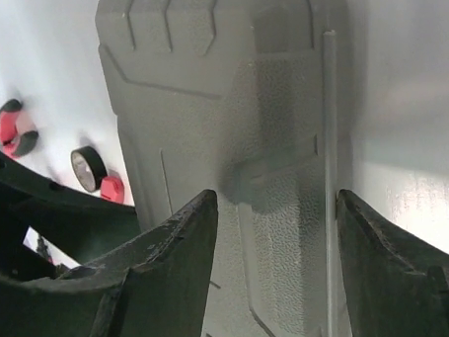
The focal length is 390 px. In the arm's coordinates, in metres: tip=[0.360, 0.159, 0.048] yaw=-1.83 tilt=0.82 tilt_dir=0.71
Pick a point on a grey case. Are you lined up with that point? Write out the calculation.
Grey case: at (228, 69)
Where the gripper would land if lowered vertically: (275, 197)
Gap right in the picture ≈ -0.012 m
Gap up in the picture ≈ 0.051 m
Picture right, in the arm's axes = (cos(yaw), sin(yaw)) = (cos(-1.83), sin(-1.83)) = (-0.256, -0.967)
Picture up, in the arm's axes = (-sin(yaw), cos(yaw)) = (0.967, -0.256)
Move = gap right · picture right + gap up · picture up = -0.012 · (-0.256, -0.967) + 0.051 · (0.967, -0.256) = (0.052, -0.001) m
New position = tip + move = (0.360, 0.159) + (0.052, -0.001) = (0.412, 0.158) m
Length of the move = √(0.052² + (-0.001)²) = 0.052 m
Lined up (within 0.02 m)? 0.052 ≥ 0.02, so no
